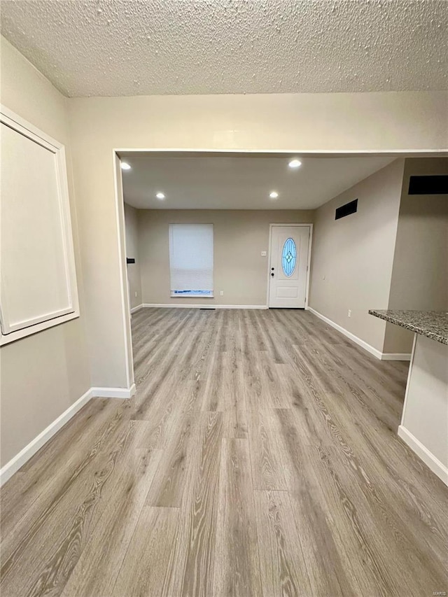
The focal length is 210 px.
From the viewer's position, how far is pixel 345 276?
3.72 metres

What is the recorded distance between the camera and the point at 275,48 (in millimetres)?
1271

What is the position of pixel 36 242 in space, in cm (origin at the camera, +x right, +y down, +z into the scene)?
(-123, -37, 142)

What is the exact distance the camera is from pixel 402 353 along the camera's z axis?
273 centimetres

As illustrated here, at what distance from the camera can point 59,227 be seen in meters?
1.60

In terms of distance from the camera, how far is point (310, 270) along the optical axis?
5.43 meters

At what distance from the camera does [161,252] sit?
5598 millimetres

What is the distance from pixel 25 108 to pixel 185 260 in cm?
428

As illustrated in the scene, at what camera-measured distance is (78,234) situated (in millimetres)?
1773

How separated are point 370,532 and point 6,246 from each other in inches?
94.0

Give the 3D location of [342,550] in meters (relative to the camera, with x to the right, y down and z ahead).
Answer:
(0.52, 1.10, 0.94)

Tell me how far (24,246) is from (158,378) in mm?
1620

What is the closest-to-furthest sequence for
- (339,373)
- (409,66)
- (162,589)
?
(162,589) < (409,66) < (339,373)

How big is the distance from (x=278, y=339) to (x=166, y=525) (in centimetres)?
272

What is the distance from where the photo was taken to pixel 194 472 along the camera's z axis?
50.4 inches

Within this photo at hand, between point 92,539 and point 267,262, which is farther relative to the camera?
point 267,262

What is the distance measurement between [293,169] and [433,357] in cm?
265

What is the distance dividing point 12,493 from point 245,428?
1375 mm

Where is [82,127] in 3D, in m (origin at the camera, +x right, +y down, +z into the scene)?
(-1.09, -1.33, 1.67)

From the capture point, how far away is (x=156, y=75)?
1.45m

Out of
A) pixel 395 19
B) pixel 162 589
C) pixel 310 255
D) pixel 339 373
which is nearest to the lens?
pixel 162 589

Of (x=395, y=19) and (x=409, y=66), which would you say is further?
(x=409, y=66)

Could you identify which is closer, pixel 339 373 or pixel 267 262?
pixel 339 373
